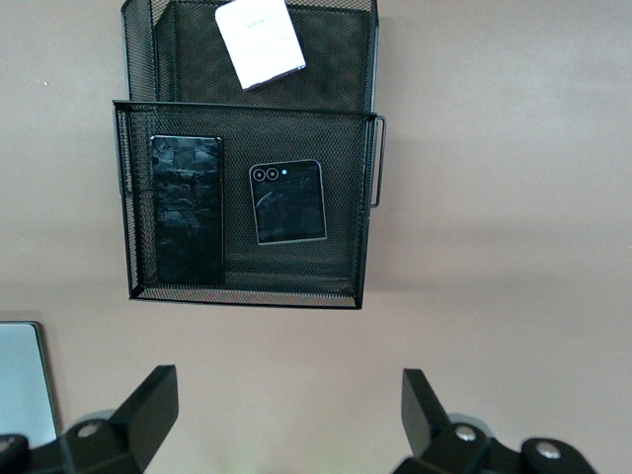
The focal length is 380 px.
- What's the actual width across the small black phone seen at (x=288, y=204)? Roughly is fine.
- 70 mm
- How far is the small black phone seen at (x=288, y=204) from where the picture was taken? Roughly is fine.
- 384 mm
